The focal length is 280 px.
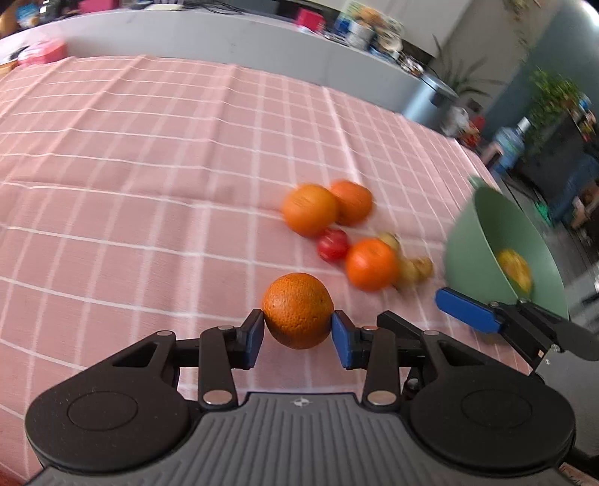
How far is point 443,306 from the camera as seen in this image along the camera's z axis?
7.69 inches

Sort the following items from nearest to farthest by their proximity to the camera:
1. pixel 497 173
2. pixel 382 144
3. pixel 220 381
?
pixel 220 381
pixel 382 144
pixel 497 173

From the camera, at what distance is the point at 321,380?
0.580ft

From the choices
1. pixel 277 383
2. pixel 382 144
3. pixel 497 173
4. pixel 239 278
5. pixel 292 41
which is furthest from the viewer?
pixel 497 173

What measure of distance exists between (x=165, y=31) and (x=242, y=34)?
1.437 feet

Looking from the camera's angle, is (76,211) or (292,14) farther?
(292,14)

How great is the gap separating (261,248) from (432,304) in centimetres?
17.2

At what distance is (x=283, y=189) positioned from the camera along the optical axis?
264 millimetres

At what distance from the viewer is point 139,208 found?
199 mm

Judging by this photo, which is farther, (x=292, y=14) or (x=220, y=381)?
(x=292, y=14)

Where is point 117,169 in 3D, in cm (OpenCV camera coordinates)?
(-16.9, -7.5, 21.2)

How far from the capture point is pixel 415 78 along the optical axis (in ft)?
4.587

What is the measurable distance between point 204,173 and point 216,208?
4.4 centimetres

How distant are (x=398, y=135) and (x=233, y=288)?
40.3 centimetres

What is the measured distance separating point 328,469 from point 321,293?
0.338ft

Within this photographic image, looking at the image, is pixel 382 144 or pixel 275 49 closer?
pixel 382 144

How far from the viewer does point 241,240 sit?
217 millimetres

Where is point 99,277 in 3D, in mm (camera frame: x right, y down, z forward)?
(-141, 19, 159)

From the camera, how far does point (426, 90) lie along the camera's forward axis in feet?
4.000

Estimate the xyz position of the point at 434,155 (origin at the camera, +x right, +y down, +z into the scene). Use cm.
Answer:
(25.2, -17.8, 45.7)

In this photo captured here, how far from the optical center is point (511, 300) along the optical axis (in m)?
0.175

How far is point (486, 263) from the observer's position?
194mm

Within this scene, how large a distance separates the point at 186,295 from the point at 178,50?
1632 millimetres
